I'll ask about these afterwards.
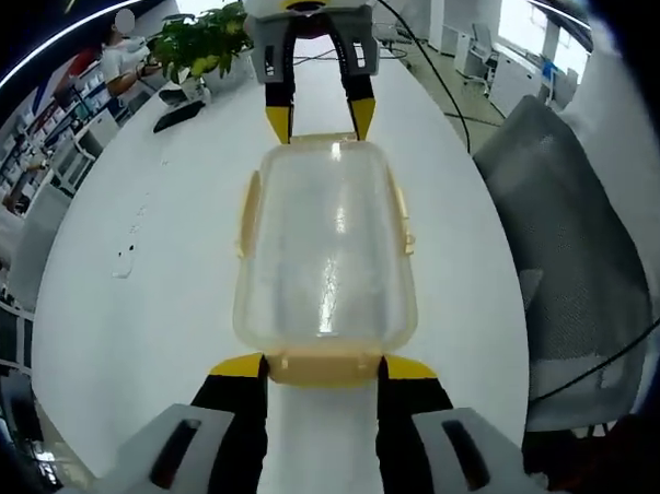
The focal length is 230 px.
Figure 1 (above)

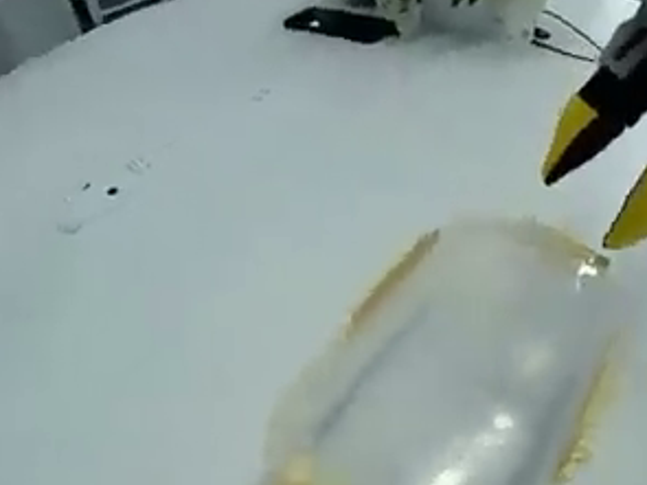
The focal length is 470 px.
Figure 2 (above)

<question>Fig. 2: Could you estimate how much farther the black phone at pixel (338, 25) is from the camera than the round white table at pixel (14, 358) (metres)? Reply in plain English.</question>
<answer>The extra depth of the black phone at pixel (338, 25) over the round white table at pixel (14, 358) is 0.387 m.</answer>
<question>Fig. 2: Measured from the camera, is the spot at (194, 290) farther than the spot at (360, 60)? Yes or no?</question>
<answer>No.</answer>
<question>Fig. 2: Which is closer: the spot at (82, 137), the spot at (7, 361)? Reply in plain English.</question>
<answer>Of the spot at (82, 137) and the spot at (7, 361), the shallower in depth is the spot at (7, 361).</answer>
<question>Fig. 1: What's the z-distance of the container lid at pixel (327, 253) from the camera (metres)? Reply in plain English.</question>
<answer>Relative to the camera, the container lid at pixel (327, 253) sits at a depth of 0.205 m.</answer>
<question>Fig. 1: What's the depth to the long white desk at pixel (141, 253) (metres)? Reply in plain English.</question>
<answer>The long white desk at pixel (141, 253) has a depth from the camera of 0.282 m.</answer>
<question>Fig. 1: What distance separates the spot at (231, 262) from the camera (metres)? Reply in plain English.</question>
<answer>The z-distance from the camera to the spot at (231, 262) is 0.263 m.</answer>
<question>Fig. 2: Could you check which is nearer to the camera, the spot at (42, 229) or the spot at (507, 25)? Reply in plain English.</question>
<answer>Weighing the spot at (42, 229) against the spot at (507, 25) for camera distance, the nearer is the spot at (42, 229).</answer>
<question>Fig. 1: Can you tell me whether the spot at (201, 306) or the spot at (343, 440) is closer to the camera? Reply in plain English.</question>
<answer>For the spot at (201, 306) versus the spot at (343, 440), closer to the camera is the spot at (343, 440).</answer>
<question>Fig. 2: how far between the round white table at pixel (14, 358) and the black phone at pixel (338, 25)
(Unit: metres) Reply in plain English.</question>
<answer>Taking depth into account, the round white table at pixel (14, 358) and the black phone at pixel (338, 25) are 0.601 m apart.</answer>
